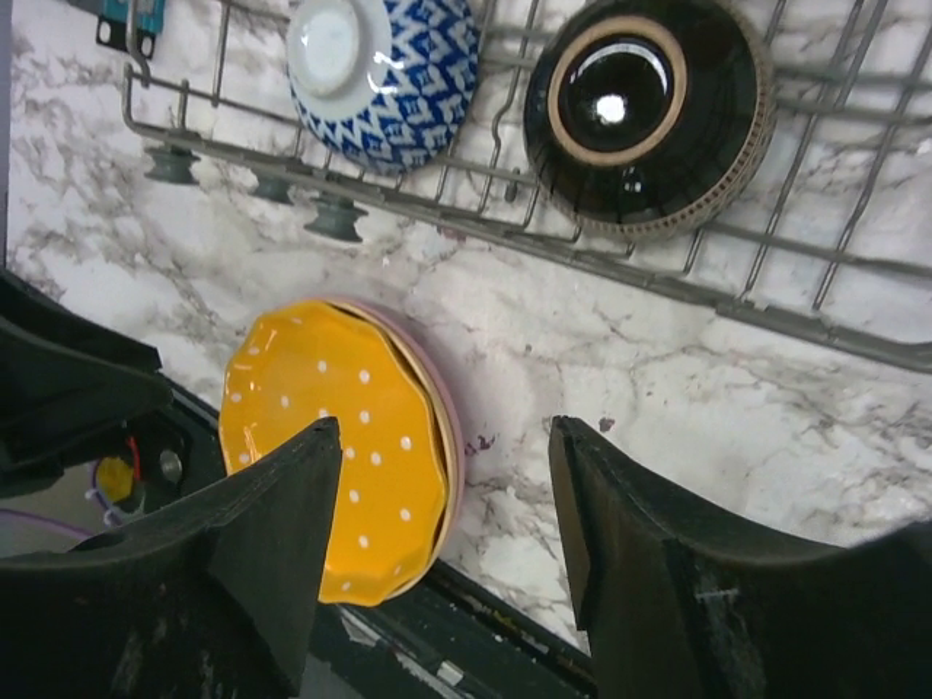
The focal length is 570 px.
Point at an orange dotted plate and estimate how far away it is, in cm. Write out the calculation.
Position in the image: (312, 363)
Edge pixels: (253, 327), (424, 568)
Apparent size = sqrt((424 - 253)^2 + (568 - 327)^2) = 296 px
Actual size ≈ 19.4 cm
Depth = focal length * actual size / apparent size = 570 * 19.4 / 296 = 37.4 cm
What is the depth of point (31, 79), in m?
0.535
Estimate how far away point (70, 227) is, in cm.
54.1
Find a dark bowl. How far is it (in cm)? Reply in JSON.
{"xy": [651, 105], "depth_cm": 21.1}
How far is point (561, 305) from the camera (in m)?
0.317
